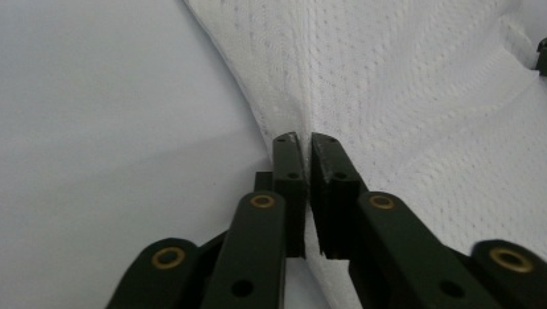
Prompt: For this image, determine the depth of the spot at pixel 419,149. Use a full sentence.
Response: The spot at pixel 419,149 has a depth from the camera of 164 mm.

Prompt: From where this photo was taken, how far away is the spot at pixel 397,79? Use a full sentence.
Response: The depth of the spot at pixel 397,79 is 173 mm.

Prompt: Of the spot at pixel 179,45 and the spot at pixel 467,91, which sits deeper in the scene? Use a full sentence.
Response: Looking at the spot at pixel 179,45 and the spot at pixel 467,91, the one further back is the spot at pixel 467,91.

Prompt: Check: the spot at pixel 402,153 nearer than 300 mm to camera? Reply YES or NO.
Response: YES

